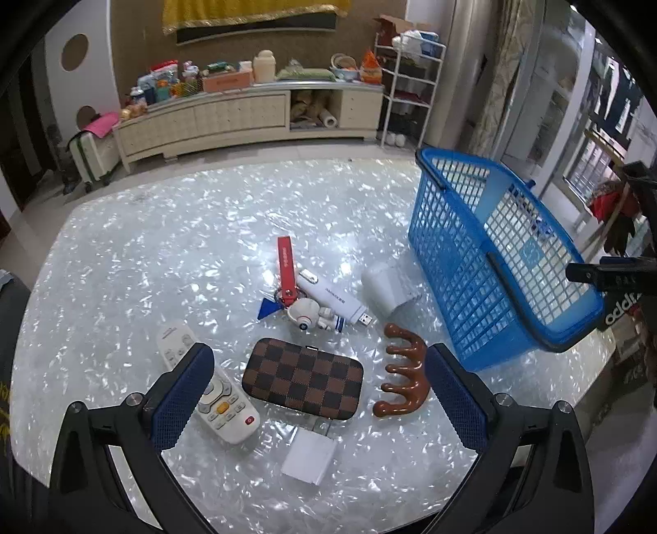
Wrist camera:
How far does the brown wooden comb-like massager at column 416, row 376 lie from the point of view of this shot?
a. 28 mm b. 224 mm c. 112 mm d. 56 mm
b
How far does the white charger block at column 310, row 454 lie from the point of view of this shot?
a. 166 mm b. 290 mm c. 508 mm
a
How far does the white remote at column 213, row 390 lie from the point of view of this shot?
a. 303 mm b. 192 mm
b
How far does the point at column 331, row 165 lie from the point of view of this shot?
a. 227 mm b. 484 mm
b
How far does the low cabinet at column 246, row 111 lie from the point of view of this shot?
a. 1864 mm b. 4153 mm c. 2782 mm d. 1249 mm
d
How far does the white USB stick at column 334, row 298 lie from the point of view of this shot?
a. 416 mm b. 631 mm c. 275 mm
c
